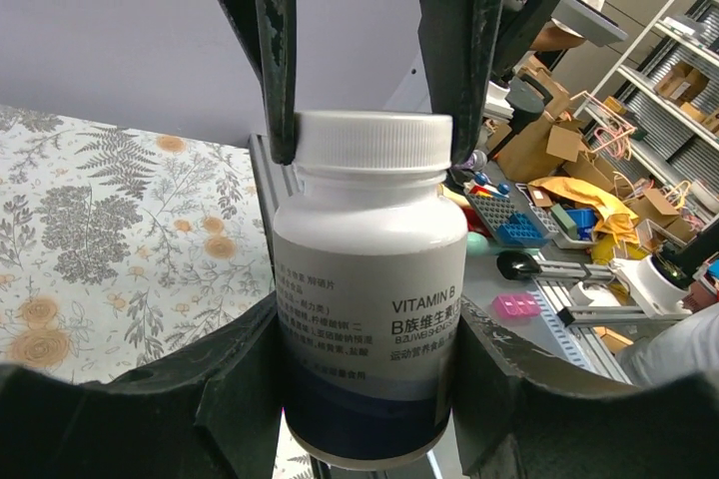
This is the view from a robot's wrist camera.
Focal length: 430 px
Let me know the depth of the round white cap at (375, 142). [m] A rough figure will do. roughly 0.09m
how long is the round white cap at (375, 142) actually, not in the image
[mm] roughly 34mm
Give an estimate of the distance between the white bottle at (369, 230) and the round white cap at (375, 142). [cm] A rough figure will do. roughly 2cm
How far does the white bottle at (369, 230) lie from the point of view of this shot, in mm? roughly 92mm
